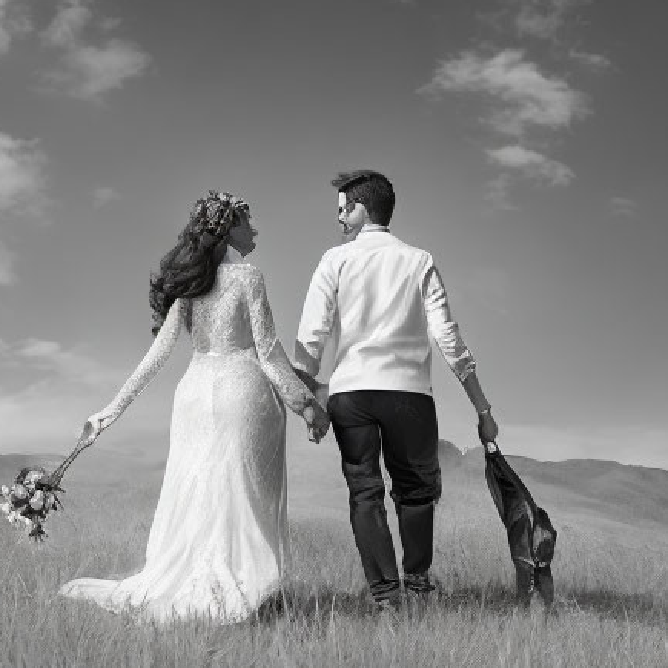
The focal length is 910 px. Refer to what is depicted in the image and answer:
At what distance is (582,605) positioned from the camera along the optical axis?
25.1ft

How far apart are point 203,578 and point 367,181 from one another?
2936mm

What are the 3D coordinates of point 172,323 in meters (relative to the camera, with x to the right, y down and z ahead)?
(-1.11, -0.08, 6.39)

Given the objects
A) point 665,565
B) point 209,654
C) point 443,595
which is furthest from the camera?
point 665,565

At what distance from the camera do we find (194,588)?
19.5 ft

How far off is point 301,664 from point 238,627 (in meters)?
1.56

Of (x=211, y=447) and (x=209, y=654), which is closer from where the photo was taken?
(x=209, y=654)

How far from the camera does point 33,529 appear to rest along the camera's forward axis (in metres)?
6.02

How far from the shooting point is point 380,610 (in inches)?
245

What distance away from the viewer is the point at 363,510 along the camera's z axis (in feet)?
20.9

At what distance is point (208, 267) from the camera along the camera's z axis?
6.25 metres

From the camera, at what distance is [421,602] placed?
251 inches

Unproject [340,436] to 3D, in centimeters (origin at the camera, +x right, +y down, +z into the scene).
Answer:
(5, 71, 642)

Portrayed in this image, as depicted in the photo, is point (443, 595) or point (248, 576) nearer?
point (248, 576)

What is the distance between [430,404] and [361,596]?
6.11 feet

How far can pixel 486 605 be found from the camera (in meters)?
6.99

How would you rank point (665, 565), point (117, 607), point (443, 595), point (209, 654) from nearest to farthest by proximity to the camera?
point (209, 654), point (117, 607), point (443, 595), point (665, 565)

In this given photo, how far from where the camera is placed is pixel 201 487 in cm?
629

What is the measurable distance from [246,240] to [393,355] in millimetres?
1317

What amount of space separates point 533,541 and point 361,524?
4.09 ft

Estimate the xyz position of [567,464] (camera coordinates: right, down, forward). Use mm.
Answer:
(6811, 3794, 26669)

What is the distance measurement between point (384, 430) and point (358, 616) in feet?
3.98
